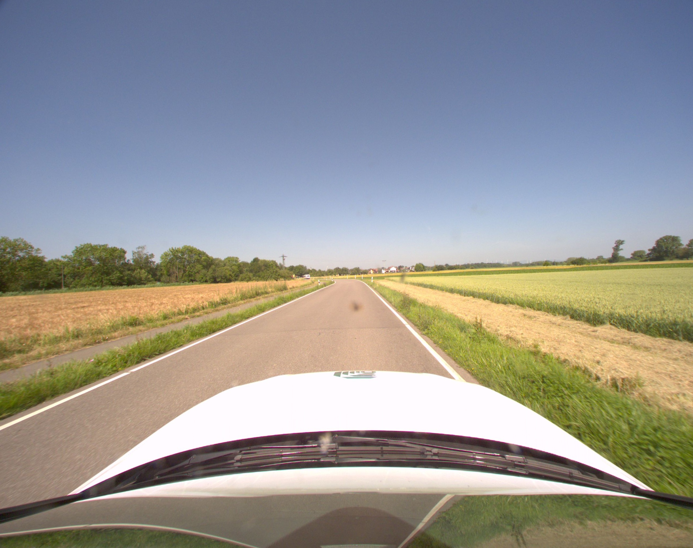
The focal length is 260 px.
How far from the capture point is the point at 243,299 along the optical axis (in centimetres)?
2091

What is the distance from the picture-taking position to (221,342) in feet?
21.2

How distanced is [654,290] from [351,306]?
17896 millimetres

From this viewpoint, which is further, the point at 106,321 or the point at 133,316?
the point at 133,316

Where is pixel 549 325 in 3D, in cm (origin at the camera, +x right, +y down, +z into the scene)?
(709, 186, 926)

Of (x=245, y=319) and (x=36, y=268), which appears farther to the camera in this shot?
(x=36, y=268)

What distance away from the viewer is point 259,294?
24.8 metres

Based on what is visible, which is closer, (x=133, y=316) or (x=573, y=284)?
(x=133, y=316)

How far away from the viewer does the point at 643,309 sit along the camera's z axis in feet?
26.6

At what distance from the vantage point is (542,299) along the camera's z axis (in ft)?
40.5

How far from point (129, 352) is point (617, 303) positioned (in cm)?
1519

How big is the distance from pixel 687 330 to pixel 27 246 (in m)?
104

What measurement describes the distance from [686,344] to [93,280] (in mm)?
109508

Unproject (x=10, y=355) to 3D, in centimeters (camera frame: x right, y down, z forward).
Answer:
(-918, 219, 697)

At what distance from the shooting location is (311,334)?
6.65m

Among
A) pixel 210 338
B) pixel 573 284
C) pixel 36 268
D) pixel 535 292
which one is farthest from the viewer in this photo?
pixel 36 268

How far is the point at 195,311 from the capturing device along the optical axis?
48.6 feet

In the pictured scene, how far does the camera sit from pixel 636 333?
7332 mm

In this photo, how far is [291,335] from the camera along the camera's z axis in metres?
6.60

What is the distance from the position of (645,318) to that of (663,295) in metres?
8.76

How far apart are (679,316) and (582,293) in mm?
8551

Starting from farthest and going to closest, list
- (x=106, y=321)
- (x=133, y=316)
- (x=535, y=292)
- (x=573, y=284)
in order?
(x=573, y=284) > (x=535, y=292) > (x=133, y=316) > (x=106, y=321)

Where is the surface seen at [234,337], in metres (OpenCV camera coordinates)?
(-3.10, 1.71, 6.89)
